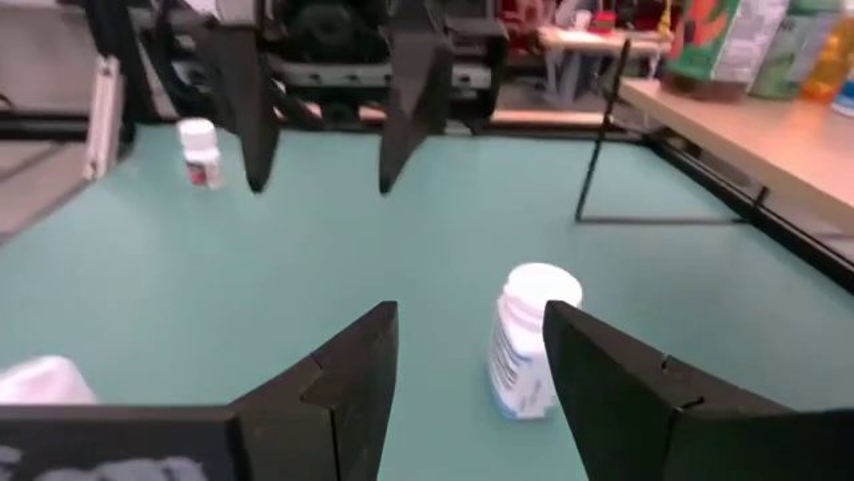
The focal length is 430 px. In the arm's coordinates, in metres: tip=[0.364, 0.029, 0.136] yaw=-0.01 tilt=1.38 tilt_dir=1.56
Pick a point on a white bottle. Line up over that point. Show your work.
White bottle: pixel (541, 282)
Where the gripper would land: below the picture
Offset right in the picture ~ 0.050 m
Offset up in the picture ~ 0.103 m
Picture right, in the arm's axes = (cos(yaw), sin(yaw)) = (cos(-0.01), sin(-0.01)) = (1.000, -0.010)
Picture up, in the arm's axes = (-sin(yaw), cos(yaw)) = (0.010, 1.000)
Move = offset right * picture right + offset up * picture up = 0.050 * (1.000, -0.010) + 0.103 * (0.010, 1.000) = (0.051, 0.102) m
Goal = tip + move = (0.364, 0.029) + (0.051, 0.102) = (0.415, 0.131) m
Length of the move = sqrt(0.051**2 + 0.102**2) = 0.114 m
Lined up before moving (within 0.02 m)? 0.114 >= 0.02, so no
